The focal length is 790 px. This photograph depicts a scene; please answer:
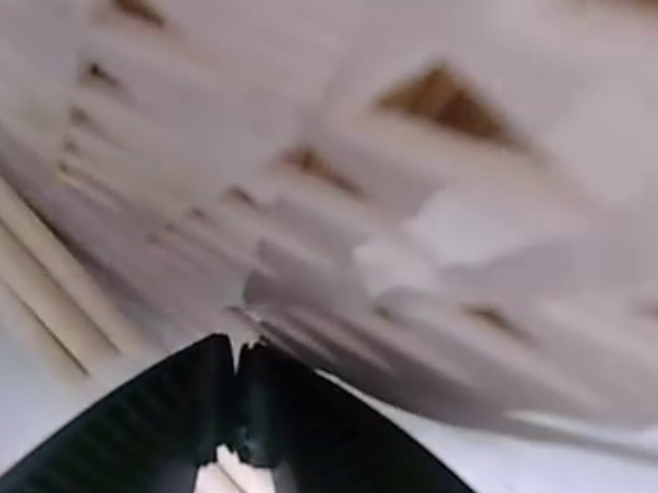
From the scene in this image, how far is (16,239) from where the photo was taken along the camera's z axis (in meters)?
0.134

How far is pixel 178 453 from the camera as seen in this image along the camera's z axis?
10.1 cm

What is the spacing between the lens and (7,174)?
0.136m

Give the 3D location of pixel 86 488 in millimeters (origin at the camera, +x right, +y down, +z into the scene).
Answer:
(-28, 28, 92)

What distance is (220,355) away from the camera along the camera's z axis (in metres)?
0.122

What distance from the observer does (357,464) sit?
99 mm

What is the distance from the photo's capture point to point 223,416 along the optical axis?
117 millimetres

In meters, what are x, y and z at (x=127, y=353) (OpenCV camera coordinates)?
(-0.036, 0.019, 0.140)

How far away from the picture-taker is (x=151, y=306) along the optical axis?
0.474 feet

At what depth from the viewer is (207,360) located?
119 mm

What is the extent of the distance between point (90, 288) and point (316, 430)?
0.181 ft

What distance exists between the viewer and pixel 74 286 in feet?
0.451

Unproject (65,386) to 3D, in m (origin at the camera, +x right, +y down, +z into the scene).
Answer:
(-0.046, 0.024, 0.137)
